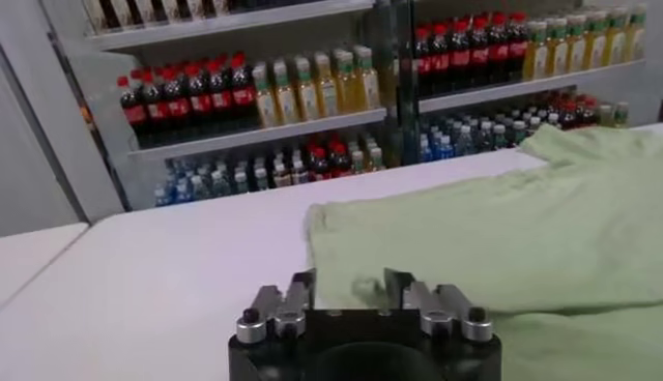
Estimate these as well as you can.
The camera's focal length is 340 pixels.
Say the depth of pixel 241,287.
0.321 meters, roughly.

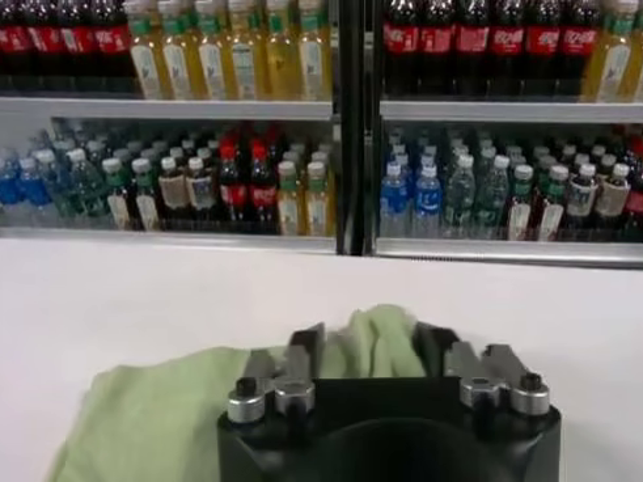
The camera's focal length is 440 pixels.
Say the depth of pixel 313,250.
1.085 meters, roughly.

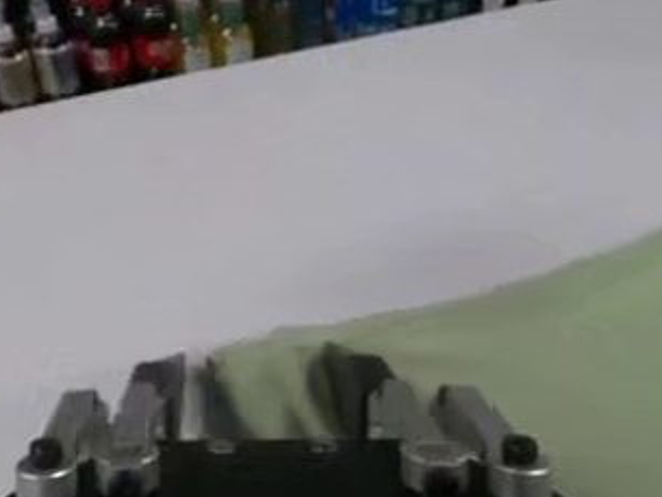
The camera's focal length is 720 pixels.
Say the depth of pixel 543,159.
0.328 meters, roughly.

